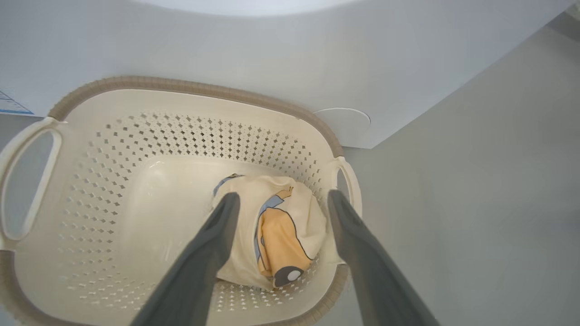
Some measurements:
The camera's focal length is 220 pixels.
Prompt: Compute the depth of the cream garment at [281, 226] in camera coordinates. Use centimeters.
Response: 23.5 centimeters

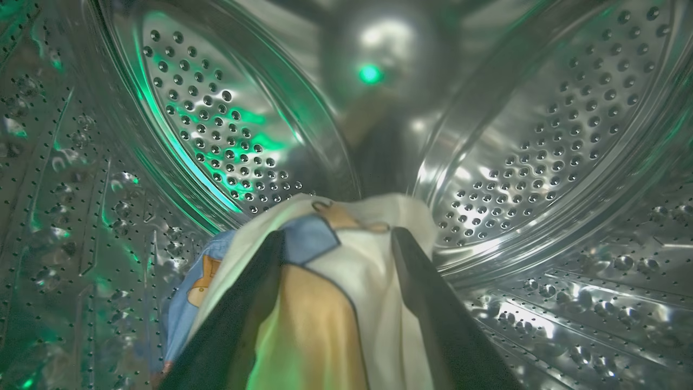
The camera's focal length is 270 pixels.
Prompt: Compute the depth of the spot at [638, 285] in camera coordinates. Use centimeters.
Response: 18.2 centimeters

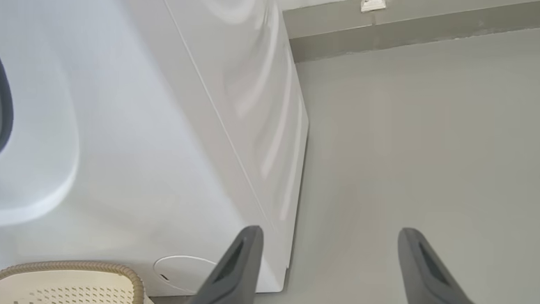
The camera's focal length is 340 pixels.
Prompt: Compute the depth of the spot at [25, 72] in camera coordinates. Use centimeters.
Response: 30.4 centimeters

